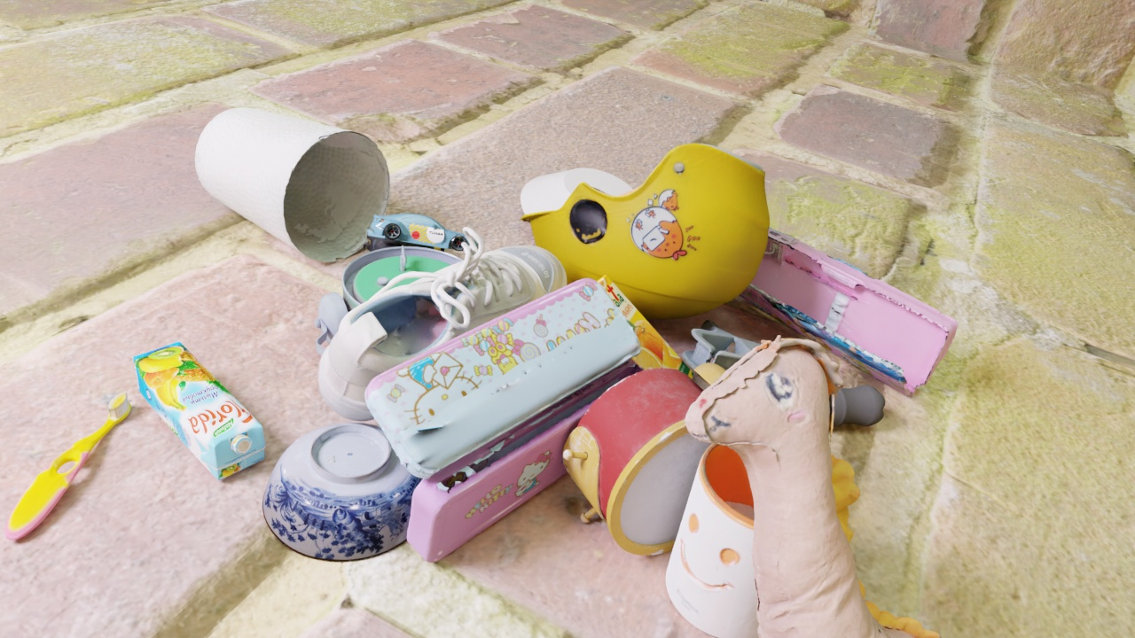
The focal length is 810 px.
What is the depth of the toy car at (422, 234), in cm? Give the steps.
Opposite edges: (366, 234), (465, 237)
True span ≈ 9.3 cm
Apparent span = √((465 - 366)² + (237 - 234)²) = 99 px
Distance = focal length · true span / apparent span = 810 · 9.3 / 99 = 76.1 cm
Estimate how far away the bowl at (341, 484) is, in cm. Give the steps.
Opposite edges: (265, 492), (413, 492)
True span ≈ 10.1 cm
Apparent span = 413 - 265 = 148 px
Distance = focal length · true span / apparent span = 810 · 10.1 / 148 = 55.3 cm
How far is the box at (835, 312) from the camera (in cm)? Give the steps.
Opposite edges: (759, 265), (939, 362)
True span ≈ 20.1 cm
Apparent span = √((939 - 759)² + (362 - 265)²) = 204 px
Distance = focal length · true span / apparent span = 810 · 20.1 / 204 = 79.8 cm
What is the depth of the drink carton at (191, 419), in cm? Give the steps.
Opposite edges: (146, 352), (250, 466)
True span ≈ 11.3 cm
Apparent span = √((250 - 146)² + (466 - 352)²) = 154 px
Distance = focal length · true span / apparent span = 810 · 11.3 / 154 = 59.4 cm
